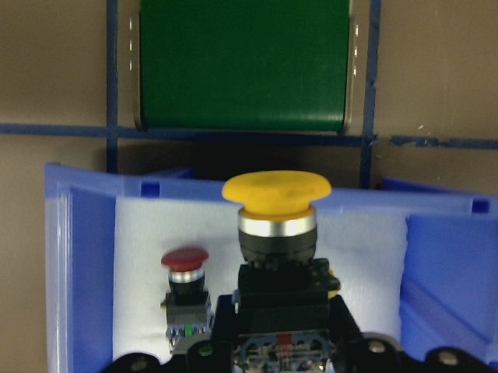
If the yellow cap at [268, 193] were nudged slightly to the left from the camera's view, would the yellow cap at [268, 193] and the red-capped button at [185, 258] end up further apart or closer together?
[A] closer together [B] further apart
-> [A] closer together
Which direction, left or right in the image, do you nudge the yellow cap at [268, 193] to move it farther from the red-capped button at [185, 258]?
[A] left [B] right
-> [B] right
Scanning the photo from top to bottom, do you reach the red-capped button at [185, 258] after the yellow cap at [268, 193]?
[A] no [B] yes
-> [B] yes
